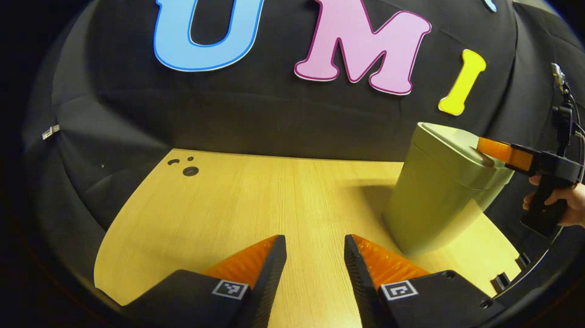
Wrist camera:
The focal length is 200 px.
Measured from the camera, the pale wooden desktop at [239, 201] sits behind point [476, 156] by 28.2 cm.
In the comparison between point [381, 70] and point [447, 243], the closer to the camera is point [447, 243].
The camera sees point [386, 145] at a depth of 63.2 cm.
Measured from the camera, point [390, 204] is 42.3 cm away.
